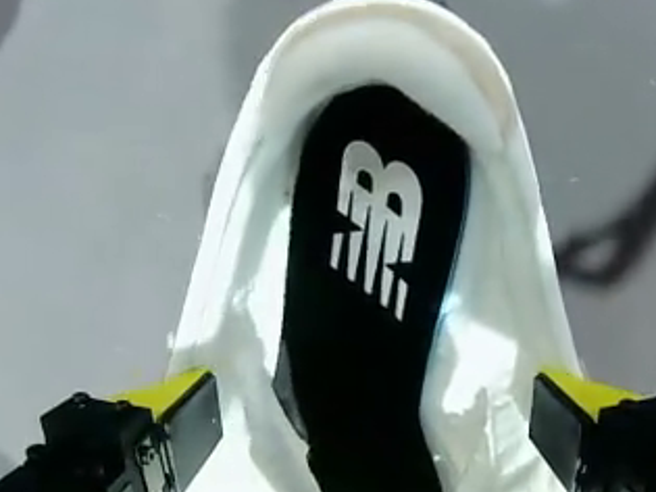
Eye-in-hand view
What depth would a depth sensor at the camera report for pixel <96, 417> in cm?
7.3
Which of pixel <65, 294> and pixel <103, 428> is the camera farther from?
pixel <65, 294>
Looking at this photo, what's the depth of pixel <155, 236> in cm?
20.2
